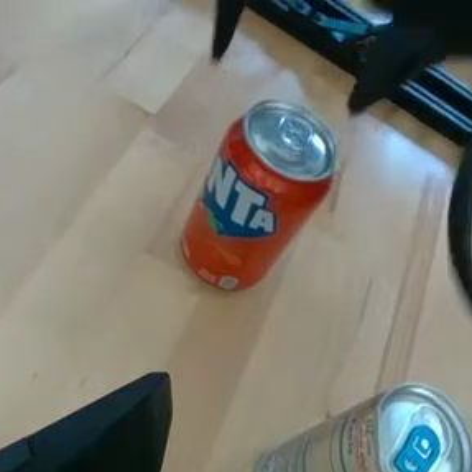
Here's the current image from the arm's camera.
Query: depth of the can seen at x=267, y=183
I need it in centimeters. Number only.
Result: 27.3
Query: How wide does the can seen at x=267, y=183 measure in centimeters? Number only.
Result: 6.0
